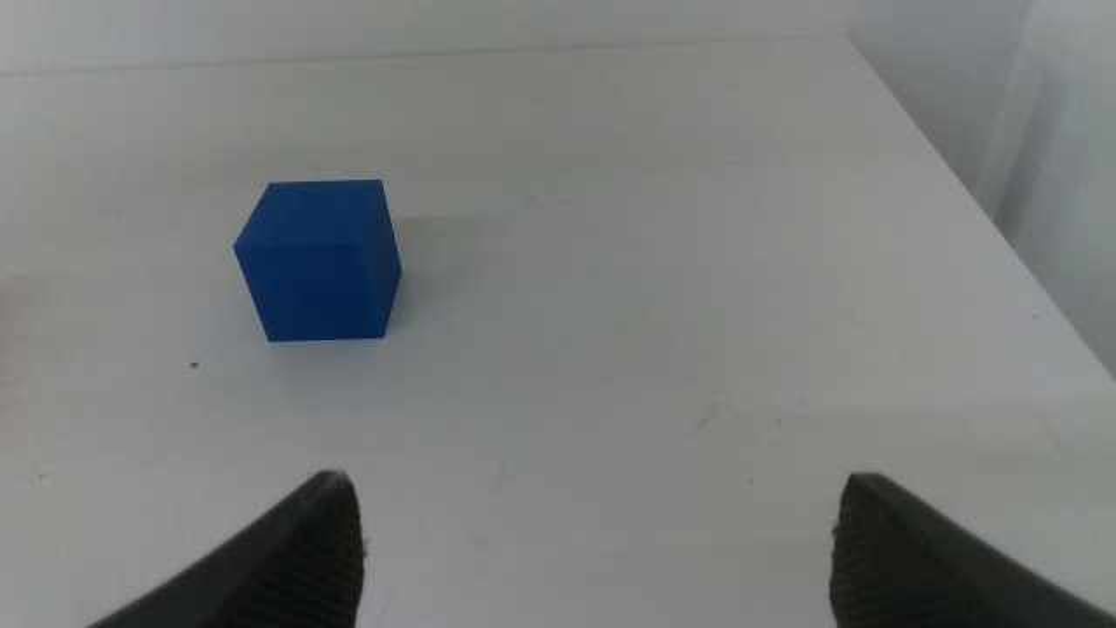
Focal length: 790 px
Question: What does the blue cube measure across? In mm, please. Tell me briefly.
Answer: Just about 72 millimeters.

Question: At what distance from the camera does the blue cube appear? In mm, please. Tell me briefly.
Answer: That's 316 millimeters.

